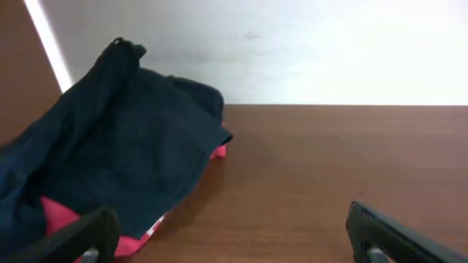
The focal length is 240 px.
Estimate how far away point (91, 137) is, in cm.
32.6
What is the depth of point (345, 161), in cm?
40.0
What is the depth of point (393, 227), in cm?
7.0
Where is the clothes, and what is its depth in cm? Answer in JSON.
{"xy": [125, 146], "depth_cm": 31.4}
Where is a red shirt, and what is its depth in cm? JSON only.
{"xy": [63, 215], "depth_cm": 25.1}
